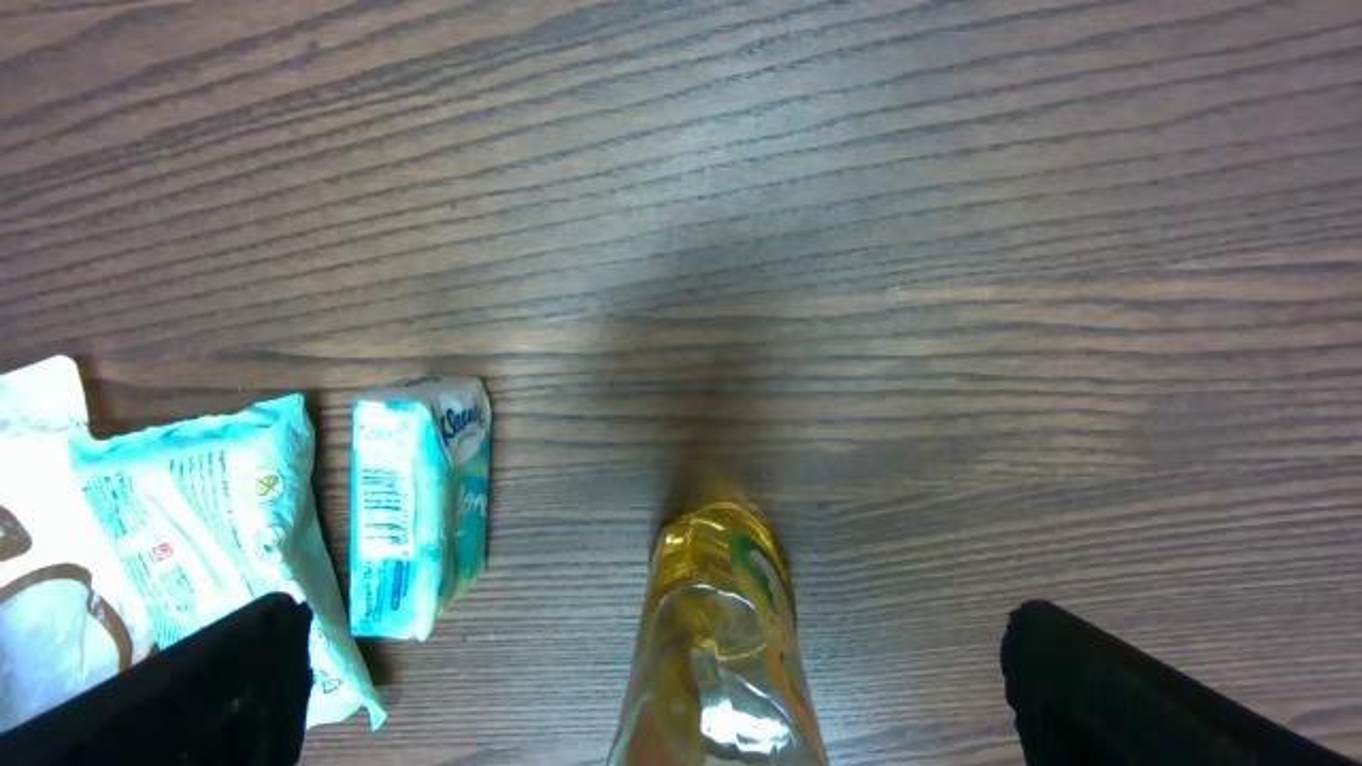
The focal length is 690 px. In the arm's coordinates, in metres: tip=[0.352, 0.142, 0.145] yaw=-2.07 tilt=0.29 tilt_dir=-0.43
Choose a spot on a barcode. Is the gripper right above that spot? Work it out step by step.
Barcode: at (386, 481)
Spot straight below the gripper: (685, 418)
Gap right in the picture ≈ -0.086 m
Gap up in the picture ≈ -0.010 m
Picture right, in the arm's axes = (cos(yaw), sin(yaw)) = (cos(-2.07), sin(-2.07)) = (-0.479, -0.878)
Picture up, in the arm's axes = (-sin(yaw), cos(yaw)) = (0.878, -0.479)
Move = gap right * picture right + gap up * picture up = -0.086 * (-0.479, -0.878) + (-0.010) * (0.878, -0.479) = (0.032, 0.080) m
Goal = tip + move = (0.352, 0.142) + (0.032, 0.080) = (0.384, 0.222) m
Length of the move = sqrt(0.032^2 + 0.080^2) = 0.086 m
Lined up (within 0.02 m)? 0.086 >= 0.02, so no
